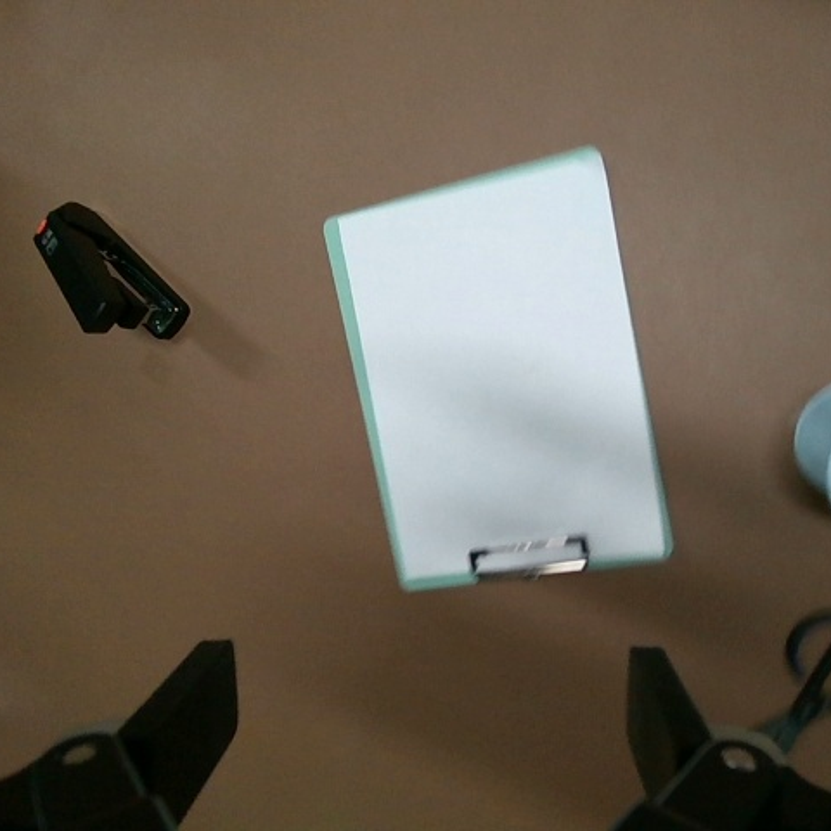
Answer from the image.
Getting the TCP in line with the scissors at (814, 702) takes 10.3 in to the right and 7.5 in down.
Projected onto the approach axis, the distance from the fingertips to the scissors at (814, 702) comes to 12.2 in.
